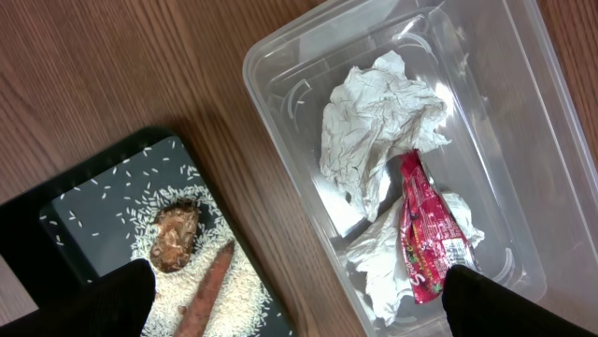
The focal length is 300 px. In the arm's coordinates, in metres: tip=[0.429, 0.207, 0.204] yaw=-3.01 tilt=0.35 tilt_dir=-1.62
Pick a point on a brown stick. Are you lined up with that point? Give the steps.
Brown stick: pixel (193, 322)
Where the gripper would land: (284, 179)
Error right in the picture ≈ -0.086 m
Error up in the picture ≈ -0.134 m
Picture right, in the arm's axes = (cos(yaw), sin(yaw)) = (cos(-3.01), sin(-3.01)) = (-0.991, -0.131)
Picture up, in the arm's axes = (-sin(yaw), cos(yaw)) = (0.131, -0.991)
Move = error right · picture right + error up · picture up = -0.086 · (-0.991, -0.131) + (-0.134) · (0.131, -0.991) = (0.068, 0.144) m
Target = tip + move = (0.429, 0.207) + (0.068, 0.144) = (0.497, 0.351) m
Length of the move = √(0.068² + 0.144²) = 0.159 m
Lined up (within 0.02 m)? 0.159 ≥ 0.02, so no
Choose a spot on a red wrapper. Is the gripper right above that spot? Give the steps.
Red wrapper: pixel (434, 244)
Where the gripper would land: (284, 179)
Error right in the picture ≈ 0.134 m
Error up in the picture ≈ -0.052 m
Picture right, in the arm's axes = (cos(yaw), sin(yaw)) = (cos(-3.01), sin(-3.01)) = (-0.991, -0.131)
Picture up, in the arm's axes = (-sin(yaw), cos(yaw)) = (0.131, -0.991)
Move = error right · picture right + error up · picture up = 0.134 · (-0.991, -0.131) + (-0.052) · (0.131, -0.991) = (-0.140, 0.034) m
Target = tip + move = (0.429, 0.207) + (-0.140, 0.034) = (0.289, 0.241) m
Length of the move = √((-0.140)² + 0.034²) = 0.144 m
Lined up (within 0.02 m)? 0.144 ≥ 0.02, so no
